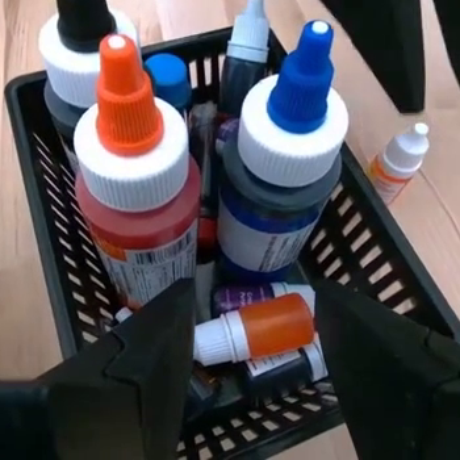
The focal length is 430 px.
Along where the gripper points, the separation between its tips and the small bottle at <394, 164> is 9 centimetres.
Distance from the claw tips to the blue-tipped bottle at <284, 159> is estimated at 4 centimetres.
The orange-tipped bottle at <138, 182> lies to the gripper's left.
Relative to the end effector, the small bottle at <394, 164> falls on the right.
